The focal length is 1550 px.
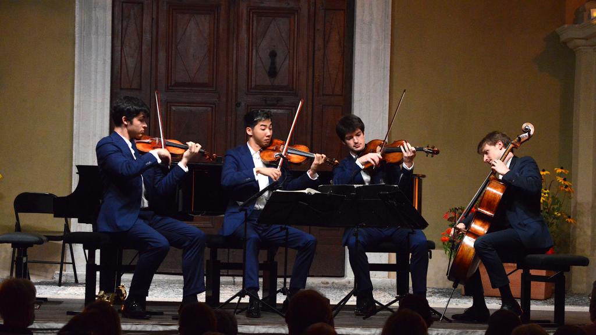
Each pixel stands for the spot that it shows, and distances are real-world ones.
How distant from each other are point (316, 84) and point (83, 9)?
7.56 ft

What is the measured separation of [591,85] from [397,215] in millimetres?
5540

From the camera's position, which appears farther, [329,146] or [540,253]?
[329,146]

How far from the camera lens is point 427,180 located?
14703 mm

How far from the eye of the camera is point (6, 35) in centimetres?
1423

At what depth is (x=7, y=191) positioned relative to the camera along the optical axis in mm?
14281

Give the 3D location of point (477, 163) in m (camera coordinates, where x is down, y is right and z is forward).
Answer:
(-0.04, 1.70, 14.73)

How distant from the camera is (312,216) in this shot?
960 cm

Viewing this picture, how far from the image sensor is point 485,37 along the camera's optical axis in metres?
14.7

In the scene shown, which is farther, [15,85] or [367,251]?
[15,85]

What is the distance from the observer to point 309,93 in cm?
1479

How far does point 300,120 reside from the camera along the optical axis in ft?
48.5

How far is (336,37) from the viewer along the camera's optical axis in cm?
1479

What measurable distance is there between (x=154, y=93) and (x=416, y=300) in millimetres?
8052

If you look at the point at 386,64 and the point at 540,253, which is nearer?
the point at 540,253

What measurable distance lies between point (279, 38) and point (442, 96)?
64.6 inches

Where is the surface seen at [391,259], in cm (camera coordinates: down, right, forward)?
(86, 87, 1453)

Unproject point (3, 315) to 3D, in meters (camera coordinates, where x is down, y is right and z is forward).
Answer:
(0.58, -1.15, 6.08)

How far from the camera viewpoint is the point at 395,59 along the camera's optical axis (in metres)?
14.6

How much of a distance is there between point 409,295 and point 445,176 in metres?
7.71

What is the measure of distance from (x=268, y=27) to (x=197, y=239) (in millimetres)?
4972
